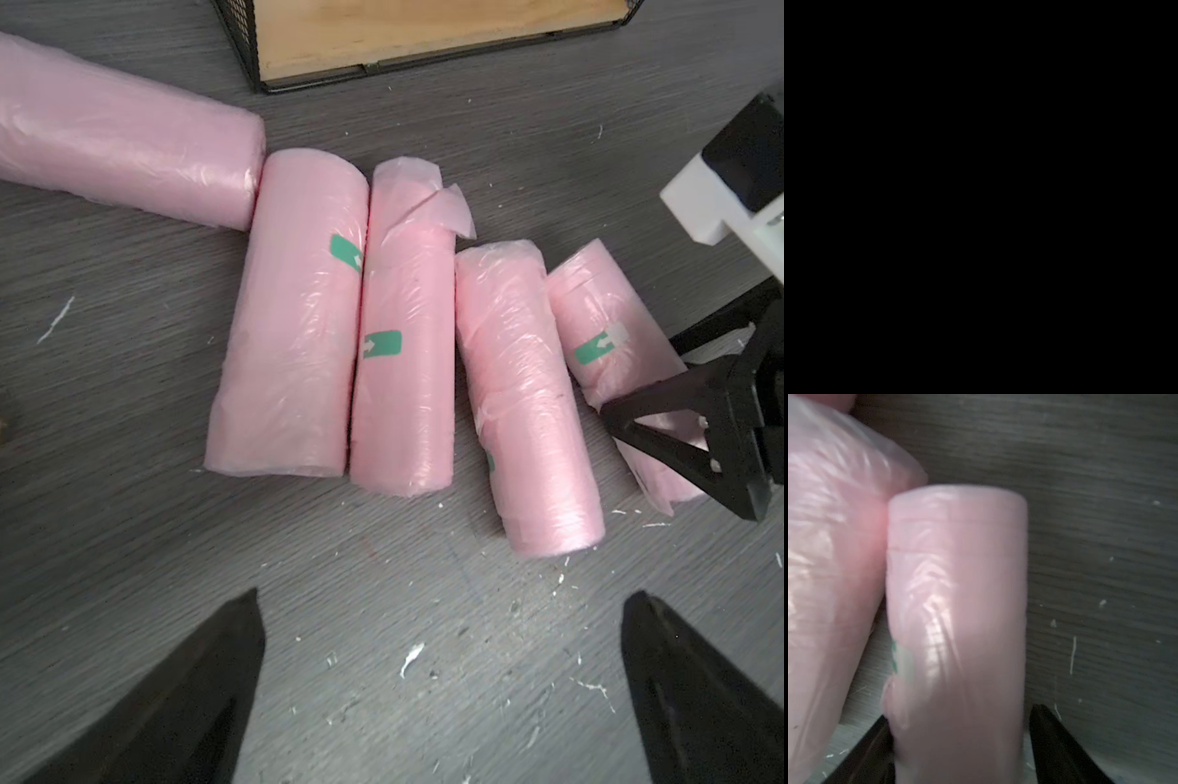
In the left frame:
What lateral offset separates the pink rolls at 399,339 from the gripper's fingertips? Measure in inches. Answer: left by 0.6 inches
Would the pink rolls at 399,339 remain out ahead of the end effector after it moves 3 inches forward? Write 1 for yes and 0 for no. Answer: 1
